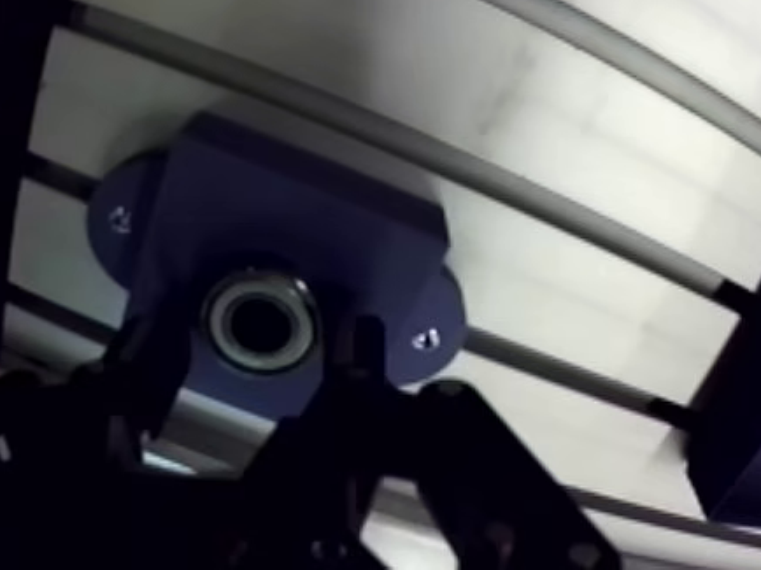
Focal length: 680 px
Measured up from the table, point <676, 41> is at 0 cm.
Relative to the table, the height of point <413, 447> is 8 cm.
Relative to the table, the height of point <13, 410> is 9 cm.
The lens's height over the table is 18 cm.
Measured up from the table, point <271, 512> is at 12 cm.
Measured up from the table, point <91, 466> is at 11 cm.
